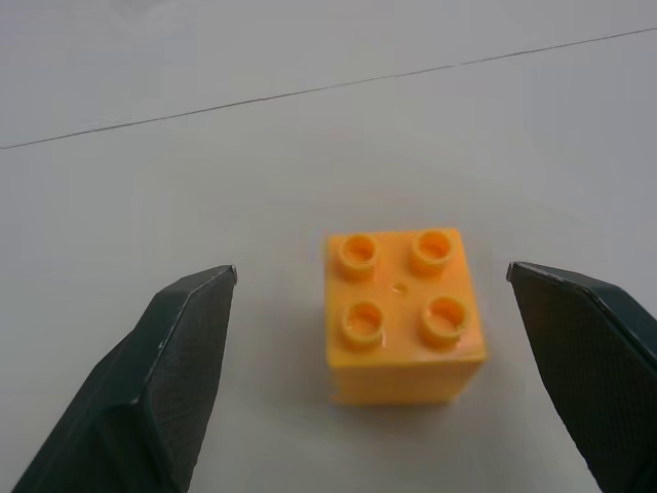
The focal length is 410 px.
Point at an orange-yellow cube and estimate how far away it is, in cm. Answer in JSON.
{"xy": [401, 315], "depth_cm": 8.4}
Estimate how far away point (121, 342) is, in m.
0.06
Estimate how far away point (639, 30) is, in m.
0.18
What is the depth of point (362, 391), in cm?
9.4
